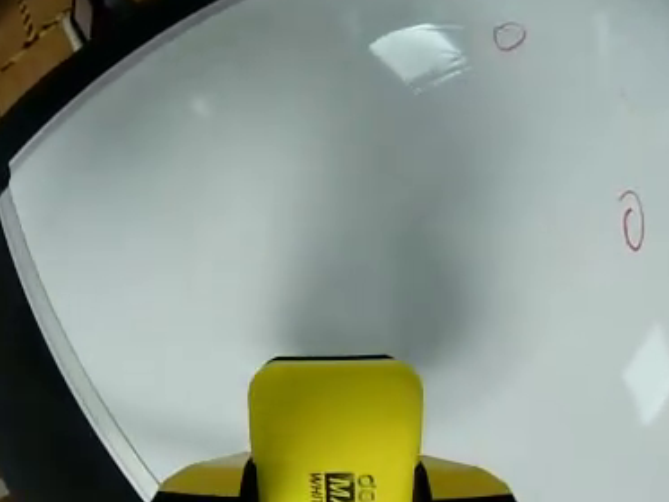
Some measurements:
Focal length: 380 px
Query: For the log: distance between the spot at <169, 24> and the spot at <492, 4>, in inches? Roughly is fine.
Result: Estimated: 10 in.
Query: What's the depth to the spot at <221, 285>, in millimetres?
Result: I'd estimate 192 mm.
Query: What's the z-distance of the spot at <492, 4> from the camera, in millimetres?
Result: Depth: 241 mm.
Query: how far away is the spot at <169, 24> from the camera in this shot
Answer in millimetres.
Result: About 235 mm.
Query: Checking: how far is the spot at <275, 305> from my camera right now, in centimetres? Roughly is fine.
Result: The depth is 19 cm.
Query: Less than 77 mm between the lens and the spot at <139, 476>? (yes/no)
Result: No
